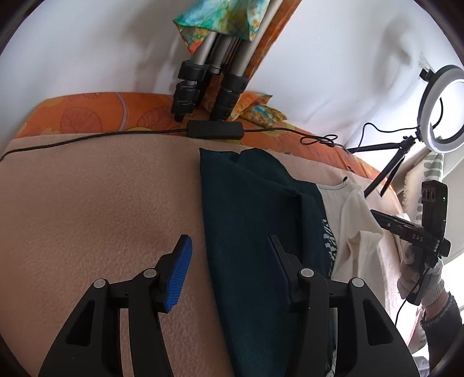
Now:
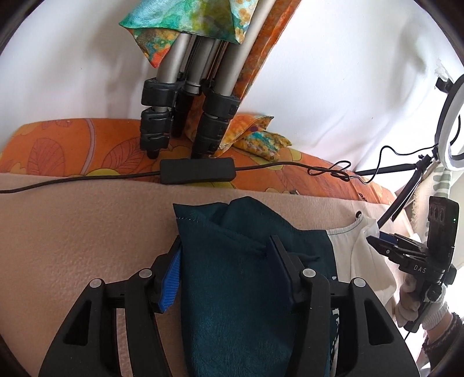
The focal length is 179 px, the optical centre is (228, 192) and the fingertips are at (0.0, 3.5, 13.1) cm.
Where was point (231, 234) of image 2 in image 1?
[243, 169]
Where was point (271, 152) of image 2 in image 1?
[270, 123]
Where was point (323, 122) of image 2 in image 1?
[313, 102]
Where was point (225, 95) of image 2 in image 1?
[239, 76]
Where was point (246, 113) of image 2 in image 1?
[250, 92]
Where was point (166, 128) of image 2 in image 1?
[194, 97]
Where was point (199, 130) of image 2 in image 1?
[217, 100]
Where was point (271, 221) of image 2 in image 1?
[272, 165]
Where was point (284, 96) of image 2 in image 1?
[280, 80]
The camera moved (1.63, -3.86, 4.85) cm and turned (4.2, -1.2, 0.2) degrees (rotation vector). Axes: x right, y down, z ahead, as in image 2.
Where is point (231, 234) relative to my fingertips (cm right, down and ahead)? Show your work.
Same point in image 1: (243, 169)
Lens distortion: small
Corrected for the turn = (243, 169) rotated by (-4.2, 1.2, -0.2) degrees = (247, 182)
Shift in y = 182 - 234 = -52 px
Pixels from centre = 182 - 192 = -10 px
Depth = (focal length * move down - pixels from centre * move ahead) / shift = (179 * (-3.86) - (-10) * 4.85) / (-52) = (-690.94 - (-48.5)) / (-52) = -642.44 / (-52) = 12.4 cm
Right of the camera = (x - centre x) * depth / focal length = (231 - 228) * 12.4 / 179 = 0.2 cm
Down from the camera = (y - centre y) * depth / focal length = (234 - 192) * 12.4 / 179 = 2.9 cm
From the fingertips = (right, down, depth) - fingertips = (0.2, 2.9, 12.4) - (0.0, 3.5, 13.1) = (0.2, -0.6, -0.7) cm
If I closed now, would that point be between the fingertips? yes
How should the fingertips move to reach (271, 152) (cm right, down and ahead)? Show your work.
Same point in image 1: (270, 123)
Lens distortion: too large to triangulate
Depth ≈ 21.4 cm
Right of the camera ≈ 5.3 cm
Down from the camera ≈ -4.9 cm
From the fingertips = (right, down, depth) - fingertips = (5.3, -4.9, 21.4) - (0.0, 3.5, 13.1) = (5.3, -8.4, 8.3) cm
If I closed now, would that point be between the fingertips? no
